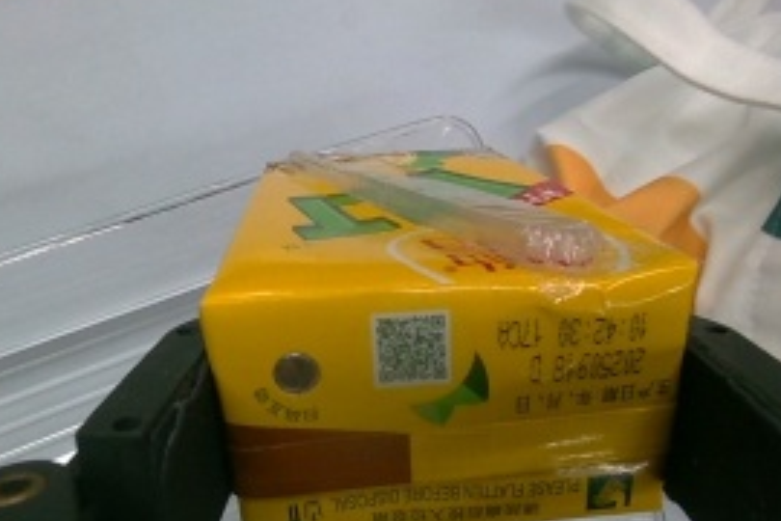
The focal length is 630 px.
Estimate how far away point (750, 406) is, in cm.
7.4
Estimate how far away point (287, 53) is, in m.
0.30
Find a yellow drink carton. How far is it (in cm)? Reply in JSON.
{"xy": [444, 357], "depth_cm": 8.1}
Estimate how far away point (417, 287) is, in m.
0.08
